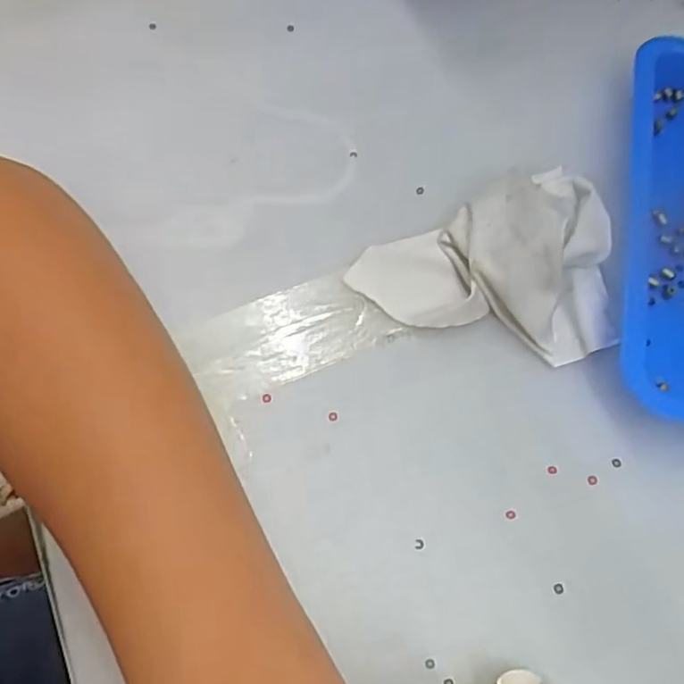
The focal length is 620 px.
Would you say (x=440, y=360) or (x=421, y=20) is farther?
(x=421, y=20)

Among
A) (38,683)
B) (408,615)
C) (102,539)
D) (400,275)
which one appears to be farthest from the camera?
(38,683)

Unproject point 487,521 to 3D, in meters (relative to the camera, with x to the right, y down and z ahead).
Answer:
(0.061, 0.076, 0.262)

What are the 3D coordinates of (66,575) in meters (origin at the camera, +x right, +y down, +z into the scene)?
(-0.111, 0.094, 0.251)

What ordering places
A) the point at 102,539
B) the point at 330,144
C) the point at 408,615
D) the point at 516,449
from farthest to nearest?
the point at 330,144
the point at 516,449
the point at 408,615
the point at 102,539

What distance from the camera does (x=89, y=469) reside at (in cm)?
19.5

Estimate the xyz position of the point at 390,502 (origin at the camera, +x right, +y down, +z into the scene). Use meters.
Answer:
(0.021, 0.068, 0.263)

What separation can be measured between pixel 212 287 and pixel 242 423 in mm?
69

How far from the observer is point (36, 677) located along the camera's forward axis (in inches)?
14.60

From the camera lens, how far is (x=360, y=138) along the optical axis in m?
0.336

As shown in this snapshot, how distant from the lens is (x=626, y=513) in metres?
0.266

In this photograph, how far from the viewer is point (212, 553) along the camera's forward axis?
19.6 centimetres

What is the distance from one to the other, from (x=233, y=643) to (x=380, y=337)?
5.95 inches

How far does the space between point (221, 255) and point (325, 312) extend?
6.0 centimetres

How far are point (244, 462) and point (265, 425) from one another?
0.018m

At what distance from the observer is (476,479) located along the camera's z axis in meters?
0.269

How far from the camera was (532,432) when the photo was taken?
27.7 cm

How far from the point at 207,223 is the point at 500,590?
0.216m

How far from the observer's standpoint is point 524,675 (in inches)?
9.31

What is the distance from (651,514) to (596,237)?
0.407 ft

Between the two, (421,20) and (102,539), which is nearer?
(102,539)

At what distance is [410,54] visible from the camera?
355mm

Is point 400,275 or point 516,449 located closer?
point 516,449
